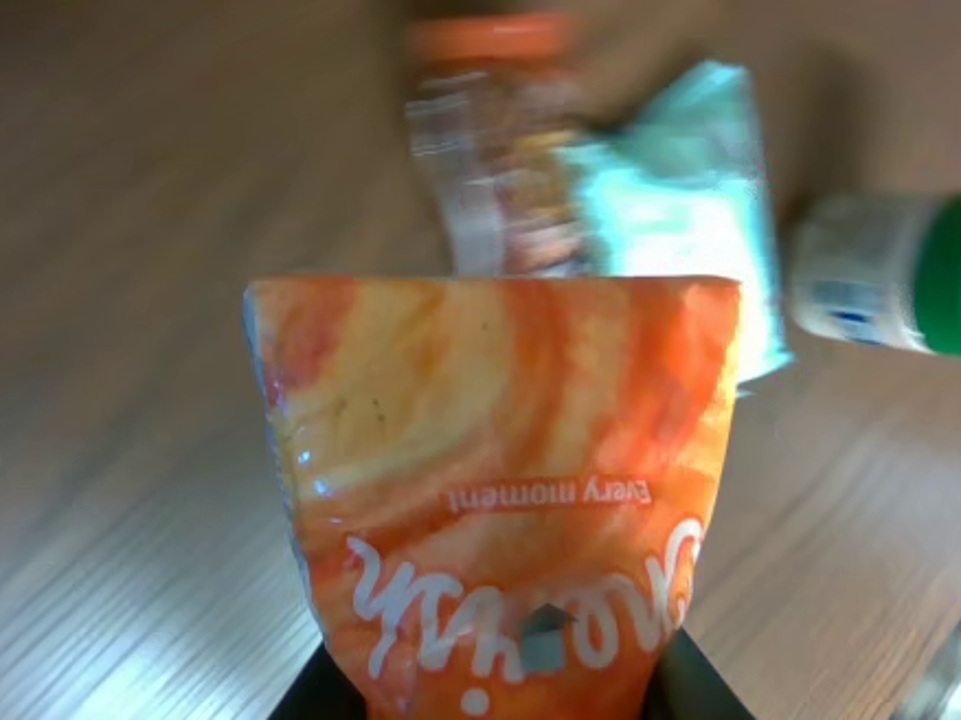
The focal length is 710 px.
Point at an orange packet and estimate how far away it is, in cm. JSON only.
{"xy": [501, 409], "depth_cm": 6.7}
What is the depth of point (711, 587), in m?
0.345
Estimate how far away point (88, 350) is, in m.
0.199
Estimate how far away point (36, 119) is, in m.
0.184
